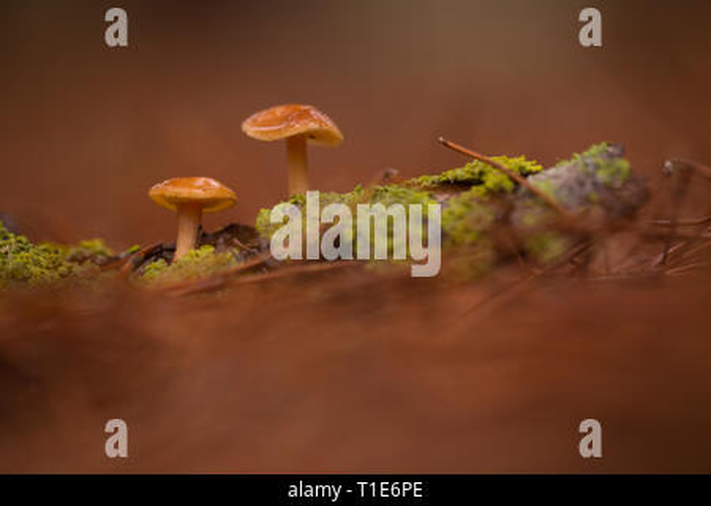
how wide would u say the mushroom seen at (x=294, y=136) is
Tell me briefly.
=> I'd put it at 2.4 cm.
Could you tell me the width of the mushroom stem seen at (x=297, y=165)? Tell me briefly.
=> Roughly 0.6 cm.
